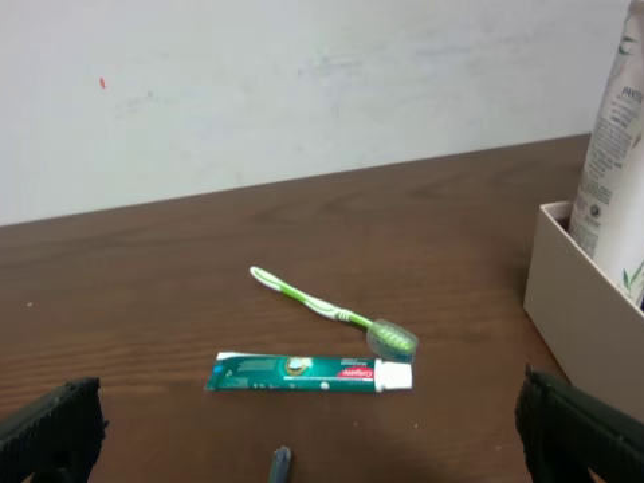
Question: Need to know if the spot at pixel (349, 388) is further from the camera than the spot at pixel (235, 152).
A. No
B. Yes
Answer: A

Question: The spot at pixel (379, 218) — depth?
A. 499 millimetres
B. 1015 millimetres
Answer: A

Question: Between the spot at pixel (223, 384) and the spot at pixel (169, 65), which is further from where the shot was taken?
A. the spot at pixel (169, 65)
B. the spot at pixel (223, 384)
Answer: A

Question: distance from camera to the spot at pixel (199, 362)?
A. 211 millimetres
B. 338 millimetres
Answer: B

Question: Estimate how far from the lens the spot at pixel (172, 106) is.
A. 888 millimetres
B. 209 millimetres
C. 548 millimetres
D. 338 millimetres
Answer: C

